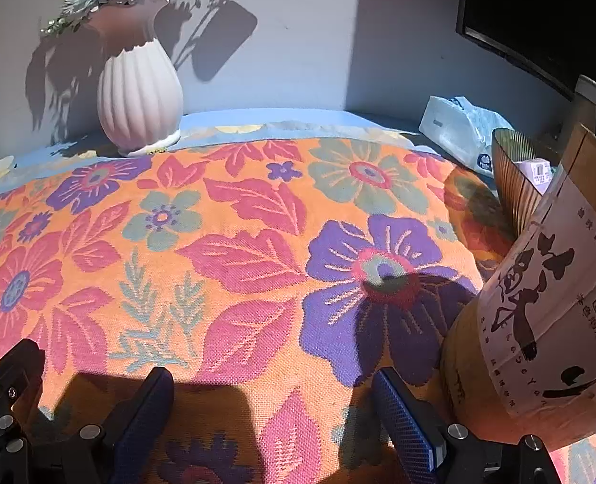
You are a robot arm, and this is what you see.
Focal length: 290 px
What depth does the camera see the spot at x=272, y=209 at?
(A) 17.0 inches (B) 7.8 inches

B

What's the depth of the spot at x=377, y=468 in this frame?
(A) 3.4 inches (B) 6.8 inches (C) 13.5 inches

A

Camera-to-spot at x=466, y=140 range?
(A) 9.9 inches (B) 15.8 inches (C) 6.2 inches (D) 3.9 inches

A

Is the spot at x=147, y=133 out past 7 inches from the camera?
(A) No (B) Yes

B

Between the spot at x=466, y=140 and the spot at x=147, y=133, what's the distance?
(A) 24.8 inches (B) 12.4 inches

B

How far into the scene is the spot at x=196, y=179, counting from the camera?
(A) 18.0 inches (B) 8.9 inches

B

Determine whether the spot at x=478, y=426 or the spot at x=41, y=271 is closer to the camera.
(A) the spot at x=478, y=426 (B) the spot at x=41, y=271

A

